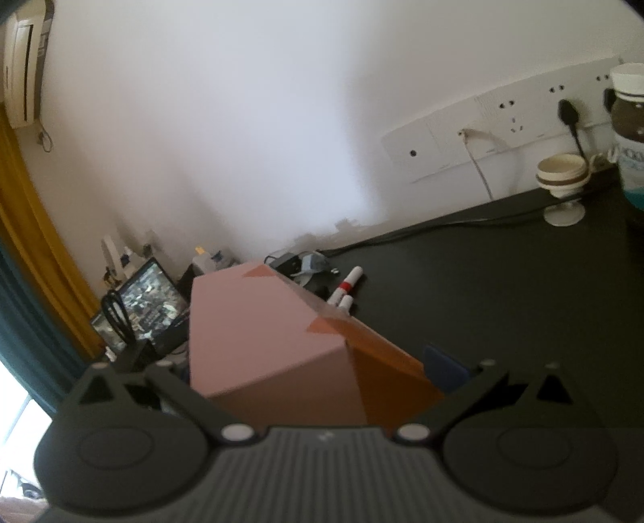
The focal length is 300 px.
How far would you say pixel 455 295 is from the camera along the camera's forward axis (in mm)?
313

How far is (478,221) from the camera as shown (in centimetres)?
38.4

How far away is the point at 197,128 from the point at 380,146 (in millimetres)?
414

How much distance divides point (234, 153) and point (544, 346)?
0.624 meters

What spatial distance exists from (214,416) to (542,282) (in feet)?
1.001

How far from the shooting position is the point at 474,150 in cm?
37.1

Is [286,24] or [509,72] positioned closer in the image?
[509,72]

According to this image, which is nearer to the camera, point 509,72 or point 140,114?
point 509,72

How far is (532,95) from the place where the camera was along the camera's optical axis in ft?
0.892

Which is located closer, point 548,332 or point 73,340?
point 548,332

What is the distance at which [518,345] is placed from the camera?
0.215 m

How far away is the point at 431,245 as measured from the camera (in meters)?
0.416

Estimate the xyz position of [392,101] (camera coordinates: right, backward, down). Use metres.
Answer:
(0.103, -0.384, -0.258)

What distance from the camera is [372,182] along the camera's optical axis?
1.632 ft

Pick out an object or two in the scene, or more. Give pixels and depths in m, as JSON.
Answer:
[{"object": "black counter", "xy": [503, 290], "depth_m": 0.270}]

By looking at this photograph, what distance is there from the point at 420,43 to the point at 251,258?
2.130 ft

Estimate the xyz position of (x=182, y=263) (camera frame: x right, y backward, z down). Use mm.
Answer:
(-521, -1014, -42)

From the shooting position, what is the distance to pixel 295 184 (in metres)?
0.571
